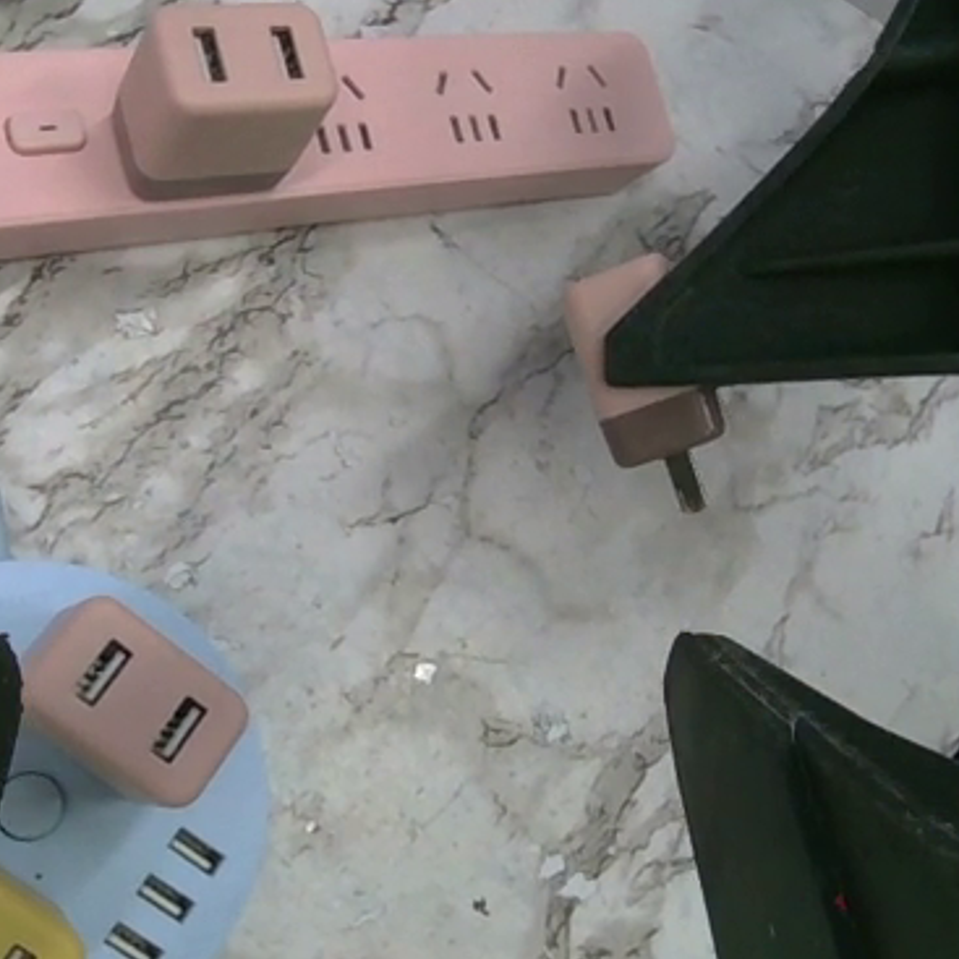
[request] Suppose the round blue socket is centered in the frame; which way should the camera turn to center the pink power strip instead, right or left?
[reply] right
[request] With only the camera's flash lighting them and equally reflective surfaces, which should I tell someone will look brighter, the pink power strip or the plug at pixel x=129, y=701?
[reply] the plug
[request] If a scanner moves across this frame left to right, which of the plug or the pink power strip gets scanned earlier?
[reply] the plug
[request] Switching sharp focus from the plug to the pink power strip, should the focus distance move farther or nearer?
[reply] farther
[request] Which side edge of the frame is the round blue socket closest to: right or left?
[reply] left
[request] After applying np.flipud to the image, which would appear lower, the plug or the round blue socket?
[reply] the plug
